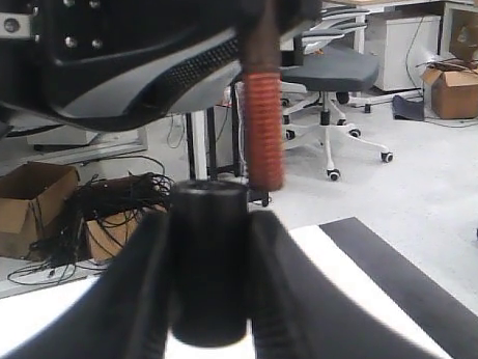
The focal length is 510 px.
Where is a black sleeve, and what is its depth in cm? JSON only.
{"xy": [207, 269], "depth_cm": 10.6}
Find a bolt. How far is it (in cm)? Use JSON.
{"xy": [264, 102], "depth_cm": 10.6}
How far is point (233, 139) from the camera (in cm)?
254.0
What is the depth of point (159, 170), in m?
2.725
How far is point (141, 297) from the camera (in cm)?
8.1
